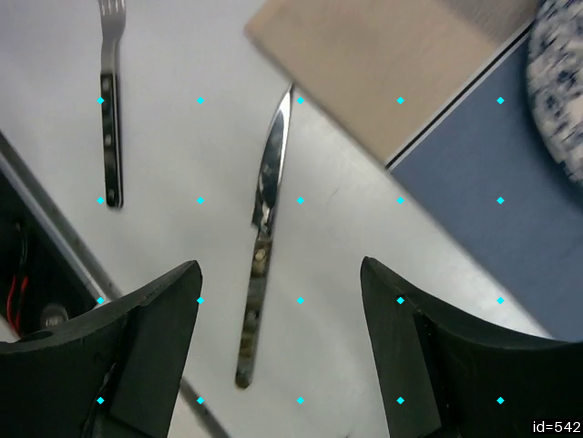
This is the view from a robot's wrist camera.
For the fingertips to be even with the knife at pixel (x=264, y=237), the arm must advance nine centimetres.
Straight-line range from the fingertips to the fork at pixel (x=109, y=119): twenty-five centimetres.
